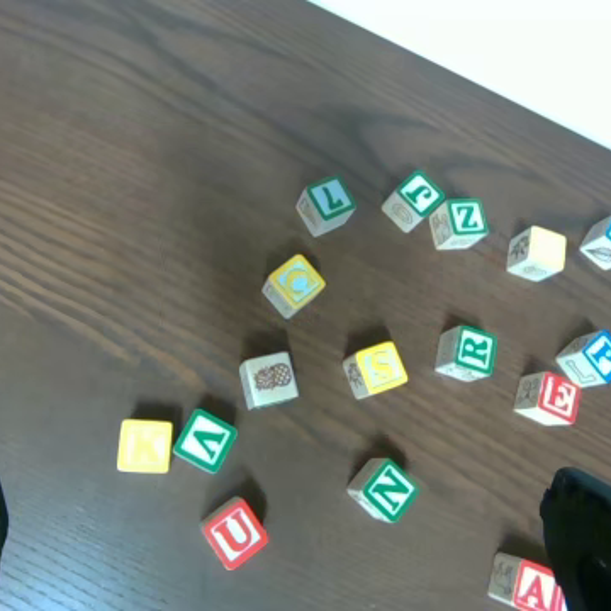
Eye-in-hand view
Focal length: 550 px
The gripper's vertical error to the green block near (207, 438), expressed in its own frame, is 15 cm down.
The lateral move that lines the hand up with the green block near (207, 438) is 4 cm to the left.
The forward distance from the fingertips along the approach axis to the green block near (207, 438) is 20 cm.
